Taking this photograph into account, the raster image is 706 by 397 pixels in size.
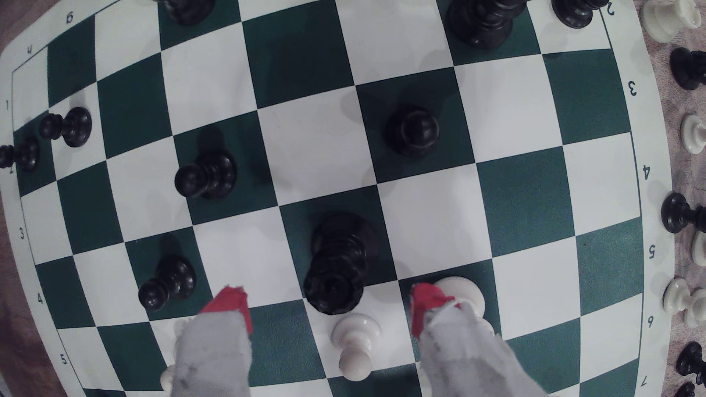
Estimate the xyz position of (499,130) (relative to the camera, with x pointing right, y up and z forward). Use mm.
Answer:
(48, 29, 163)

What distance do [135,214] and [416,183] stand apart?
117 mm

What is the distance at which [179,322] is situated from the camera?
176mm

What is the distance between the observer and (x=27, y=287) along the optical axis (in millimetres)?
176

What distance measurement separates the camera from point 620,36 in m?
0.156

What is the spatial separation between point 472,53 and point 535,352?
0.416 feet

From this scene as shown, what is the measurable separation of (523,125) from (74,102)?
0.646 feet

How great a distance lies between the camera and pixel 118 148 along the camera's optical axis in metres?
0.165

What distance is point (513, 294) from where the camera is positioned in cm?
17.2

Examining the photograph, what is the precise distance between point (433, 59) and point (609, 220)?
99mm

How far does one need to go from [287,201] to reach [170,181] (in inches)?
1.98

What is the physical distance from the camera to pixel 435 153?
6.47 inches

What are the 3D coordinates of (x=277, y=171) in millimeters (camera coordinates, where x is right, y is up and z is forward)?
(-34, 14, 166)

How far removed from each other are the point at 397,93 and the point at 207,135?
7.4cm

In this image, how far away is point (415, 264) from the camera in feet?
0.559

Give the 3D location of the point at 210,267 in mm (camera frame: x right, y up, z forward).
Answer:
(-64, -24, 172)

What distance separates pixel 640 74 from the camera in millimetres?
158

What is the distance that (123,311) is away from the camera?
176mm
